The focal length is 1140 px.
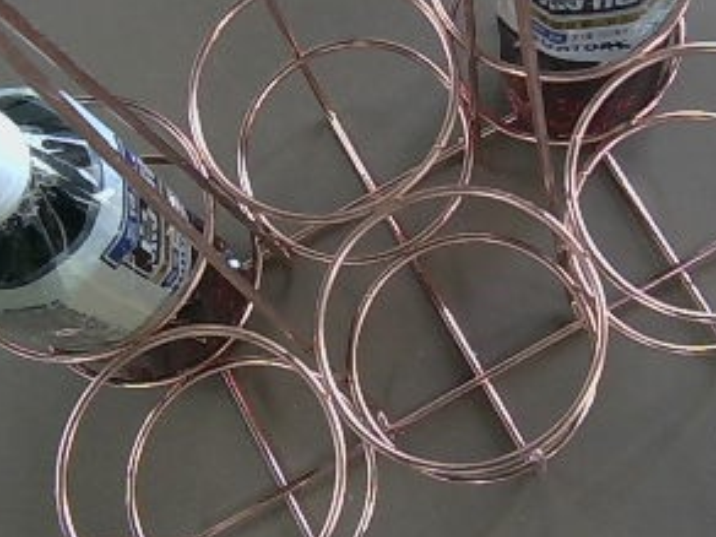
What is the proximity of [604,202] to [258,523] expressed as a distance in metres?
0.19

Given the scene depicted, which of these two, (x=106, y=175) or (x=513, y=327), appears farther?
(x=513, y=327)

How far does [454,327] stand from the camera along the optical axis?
1.467 feet

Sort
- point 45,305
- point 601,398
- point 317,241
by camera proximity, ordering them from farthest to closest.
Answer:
point 317,241 → point 601,398 → point 45,305

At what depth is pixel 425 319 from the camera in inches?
17.83

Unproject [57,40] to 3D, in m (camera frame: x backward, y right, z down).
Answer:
(-0.511, -0.131, -0.100)

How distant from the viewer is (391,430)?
442mm

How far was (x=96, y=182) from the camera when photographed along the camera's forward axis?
29.2 centimetres

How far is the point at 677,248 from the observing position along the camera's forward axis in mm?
441

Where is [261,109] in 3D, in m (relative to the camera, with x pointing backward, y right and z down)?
(-0.488, -0.041, -0.068)

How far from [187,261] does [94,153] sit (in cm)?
6.4

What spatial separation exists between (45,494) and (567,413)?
0.21 metres

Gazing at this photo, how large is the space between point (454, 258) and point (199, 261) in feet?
0.45

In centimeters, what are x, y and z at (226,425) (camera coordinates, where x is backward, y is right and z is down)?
(-45.6, -5.2, 6.2)

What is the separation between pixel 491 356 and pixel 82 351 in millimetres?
164

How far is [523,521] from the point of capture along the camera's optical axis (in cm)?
42.6

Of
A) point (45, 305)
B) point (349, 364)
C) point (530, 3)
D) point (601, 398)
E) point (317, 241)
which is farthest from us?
point (317, 241)

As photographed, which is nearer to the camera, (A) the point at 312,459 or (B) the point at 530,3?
(B) the point at 530,3

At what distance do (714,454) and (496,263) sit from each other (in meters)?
0.11

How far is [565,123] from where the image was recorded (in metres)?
0.43

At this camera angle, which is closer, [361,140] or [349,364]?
[349,364]

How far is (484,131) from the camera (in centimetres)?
46.5

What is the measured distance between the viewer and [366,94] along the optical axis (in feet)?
1.58
